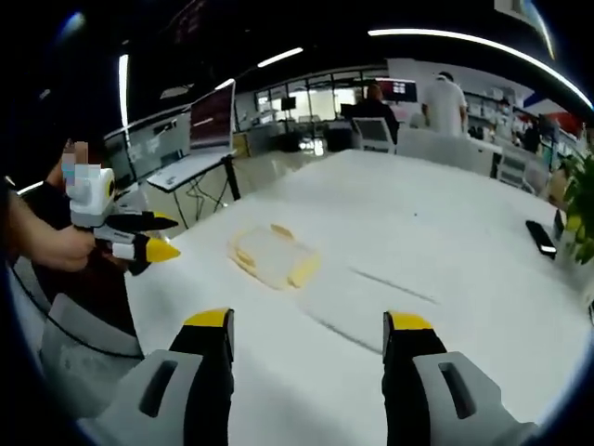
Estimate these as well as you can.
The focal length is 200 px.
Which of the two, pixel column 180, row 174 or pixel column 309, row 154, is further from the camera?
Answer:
pixel column 309, row 154
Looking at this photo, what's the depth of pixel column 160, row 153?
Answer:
13.6 ft
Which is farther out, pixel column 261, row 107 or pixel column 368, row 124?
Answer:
pixel column 261, row 107
